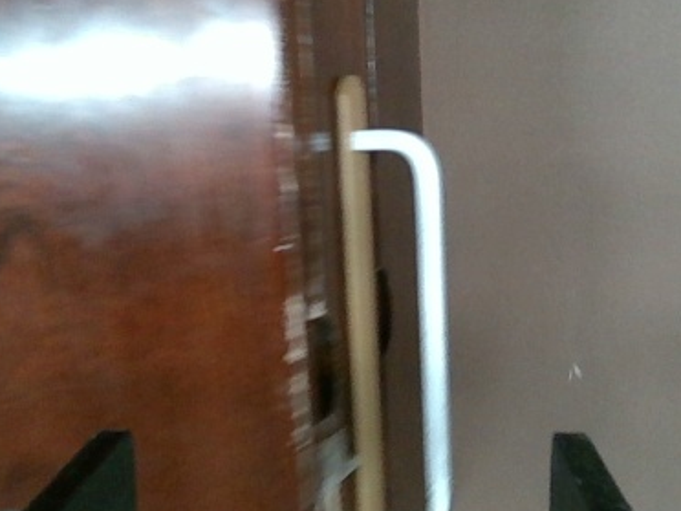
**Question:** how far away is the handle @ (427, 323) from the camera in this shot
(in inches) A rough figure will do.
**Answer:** about 10 inches

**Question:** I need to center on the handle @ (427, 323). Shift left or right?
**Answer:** right

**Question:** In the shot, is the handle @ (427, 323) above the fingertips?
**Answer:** yes

